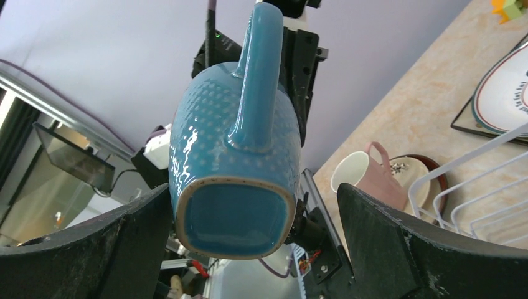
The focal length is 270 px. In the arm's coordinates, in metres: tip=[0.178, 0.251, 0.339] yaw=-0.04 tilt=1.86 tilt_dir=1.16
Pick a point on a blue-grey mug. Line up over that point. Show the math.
Blue-grey mug: at (235, 139)
Going straight down, the gripper lands: below the picture
Offset right in the picture ≈ 0.028 m
Offset up in the picture ≈ -0.037 m (measured in the arm's xy plane; from this camera angle, the point appears above the landing spot)
Picture right, in the arm's axes = (cos(yaw), sin(yaw)) = (cos(-0.04), sin(-0.04)) = (0.999, -0.040)
Picture up, in the arm's axes = (-sin(yaw), cos(yaw)) = (0.040, 0.999)
Move = offset right · picture right + offset up · picture up = 0.028 · (0.999, -0.040) + (-0.037) · (0.040, 0.999) = (0.026, -0.038) m
Target = tip + move = (0.178, 0.251) + (0.026, -0.038) = (0.204, 0.213) m
Length of the move = √(0.026² + (-0.038)²) = 0.046 m
Lined up already (within 0.02 m)? 0.046 ≥ 0.02, so no
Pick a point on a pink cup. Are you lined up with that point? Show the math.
Pink cup: at (375, 180)
Going straight down, the gripper lands: below the picture
Offset right in the picture ≈ 0.015 m
Offset up in the picture ≈ 0.235 m
Picture right, in the arm's axes = (cos(yaw), sin(yaw)) = (cos(-0.04), sin(-0.04)) = (0.999, -0.040)
Picture up, in the arm's axes = (-sin(yaw), cos(yaw)) = (0.040, 0.999)
Move = offset right · picture right + offset up · picture up = 0.015 · (0.999, -0.040) + 0.235 · (0.040, 0.999) = (0.024, 0.234) m
Target = tip + move = (0.178, 0.251) + (0.024, 0.234) = (0.202, 0.485) m
Length of the move = √(0.024² + 0.234²) = 0.235 m
Lined up (within 0.02 m)? 0.235 ≥ 0.02, so no
